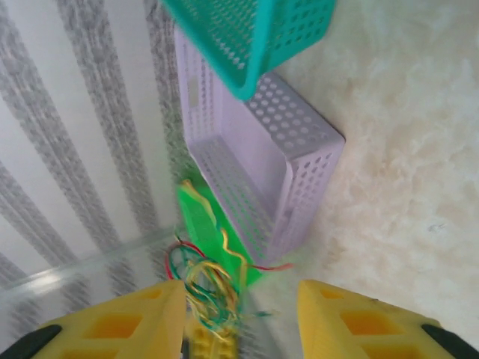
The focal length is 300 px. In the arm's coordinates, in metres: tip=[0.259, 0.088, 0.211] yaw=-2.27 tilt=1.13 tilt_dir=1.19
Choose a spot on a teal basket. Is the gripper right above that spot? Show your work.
Teal basket: at (245, 37)
Where the gripper would land: right of the image
Offset right in the image ~ -0.256 m
Offset up in the image ~ -0.006 m
Image right, in the arm's axes = (cos(yaw), sin(yaw)) = (cos(-2.27), sin(-2.27)) = (-0.644, -0.765)
Image up, in the arm's axes = (-sin(yaw), cos(yaw)) = (0.765, -0.644)
Move = offset right * image right + offset up * image up = -0.256 * (-0.644, -0.765) + (-0.006) * (0.765, -0.644) = (0.160, 0.200) m
New position = tip + move = (0.259, 0.088) + (0.160, 0.200) = (0.419, 0.288) m
Length of the move = sqrt(0.160**2 + 0.200**2) = 0.256 m
Lined up (within 0.02 m)? 0.256 >= 0.02, so no
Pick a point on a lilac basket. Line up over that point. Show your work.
Lilac basket: at (265, 152)
Where the gripper would land: right of the image
Offset right in the image ~ -0.296 m
Offset up in the image ~ -0.206 m
Image right, in the arm's axes = (cos(yaw), sin(yaw)) = (cos(-2.27), sin(-2.27)) = (-0.644, -0.765)
Image up, in the arm's axes = (-sin(yaw), cos(yaw)) = (0.765, -0.644)
Move = offset right * image right + offset up * image up = -0.296 * (-0.644, -0.765) + (-0.206) * (0.765, -0.644) = (0.033, 0.359) m
New position = tip + move = (0.259, 0.088) + (0.033, 0.359) = (0.292, 0.447) m
Length of the move = sqrt(0.033**2 + 0.359**2) = 0.361 m
Lined up before the move (within 0.02 m)? 0.361 >= 0.02, so no
